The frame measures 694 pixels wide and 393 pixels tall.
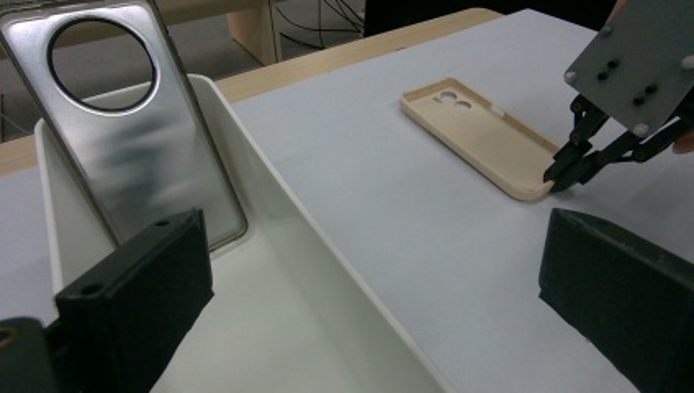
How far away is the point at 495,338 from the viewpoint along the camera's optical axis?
0.210 metres

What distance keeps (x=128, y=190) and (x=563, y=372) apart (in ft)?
0.902

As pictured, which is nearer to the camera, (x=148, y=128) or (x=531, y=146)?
(x=148, y=128)

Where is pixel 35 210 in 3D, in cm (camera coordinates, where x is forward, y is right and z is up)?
(27.8, -24.6, -1.1)

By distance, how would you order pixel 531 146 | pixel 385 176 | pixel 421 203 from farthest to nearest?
pixel 531 146 > pixel 385 176 > pixel 421 203

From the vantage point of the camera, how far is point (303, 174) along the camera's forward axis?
0.307 metres

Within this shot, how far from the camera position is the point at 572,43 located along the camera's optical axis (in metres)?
0.497

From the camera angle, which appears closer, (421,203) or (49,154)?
(49,154)

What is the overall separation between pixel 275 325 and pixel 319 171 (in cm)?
14.1

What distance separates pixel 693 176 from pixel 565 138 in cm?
10.5

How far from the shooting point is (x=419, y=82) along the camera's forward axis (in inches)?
16.52

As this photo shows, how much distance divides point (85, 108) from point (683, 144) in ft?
1.178

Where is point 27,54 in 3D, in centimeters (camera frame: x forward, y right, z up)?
(18.6, -16.9, 7.5)

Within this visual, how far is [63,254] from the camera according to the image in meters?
0.138

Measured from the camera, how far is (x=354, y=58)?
1.678ft

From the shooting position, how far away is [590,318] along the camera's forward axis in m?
0.078

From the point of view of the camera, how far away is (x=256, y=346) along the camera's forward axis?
202 millimetres
